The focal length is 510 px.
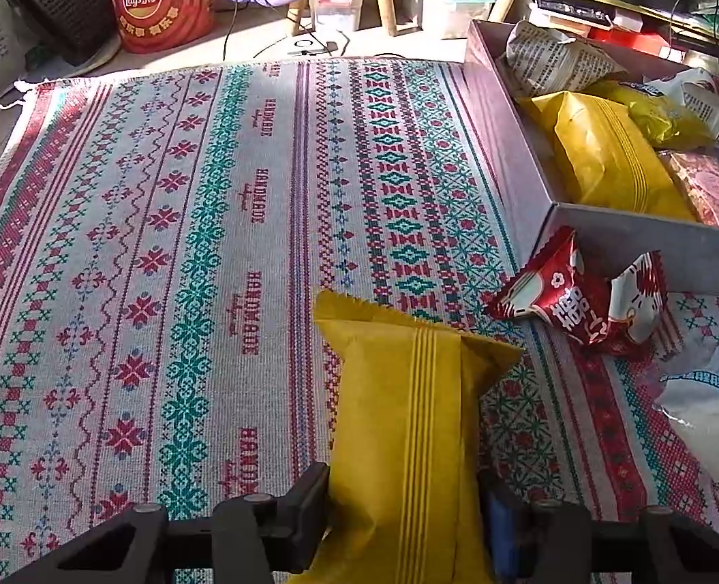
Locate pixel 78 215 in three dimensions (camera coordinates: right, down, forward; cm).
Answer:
(-14.8, -4.4, 23.6)

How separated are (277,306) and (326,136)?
0.392 feet

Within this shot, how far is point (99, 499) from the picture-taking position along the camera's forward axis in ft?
0.495

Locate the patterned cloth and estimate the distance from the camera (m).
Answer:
(146,236), 0.229 m

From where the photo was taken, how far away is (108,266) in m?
0.215

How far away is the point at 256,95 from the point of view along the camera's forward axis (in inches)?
11.85

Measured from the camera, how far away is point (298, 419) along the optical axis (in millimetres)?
174

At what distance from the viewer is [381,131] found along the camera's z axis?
283mm

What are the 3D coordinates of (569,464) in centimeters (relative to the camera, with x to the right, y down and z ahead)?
(7.6, 6.1, 16.5)

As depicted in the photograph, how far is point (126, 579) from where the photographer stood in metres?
0.063

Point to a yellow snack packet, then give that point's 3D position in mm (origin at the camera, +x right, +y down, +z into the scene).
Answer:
(411,433), at (13, 36, 127)

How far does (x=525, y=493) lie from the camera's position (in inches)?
6.23

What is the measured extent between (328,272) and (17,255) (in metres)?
0.167

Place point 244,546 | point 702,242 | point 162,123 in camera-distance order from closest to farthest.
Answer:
point 244,546, point 702,242, point 162,123

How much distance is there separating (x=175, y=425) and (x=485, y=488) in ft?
0.361

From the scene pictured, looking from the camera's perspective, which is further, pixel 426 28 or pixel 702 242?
pixel 426 28

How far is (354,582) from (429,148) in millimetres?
226

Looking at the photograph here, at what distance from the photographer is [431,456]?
0.402 ft

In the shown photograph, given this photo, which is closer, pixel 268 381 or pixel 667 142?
pixel 268 381
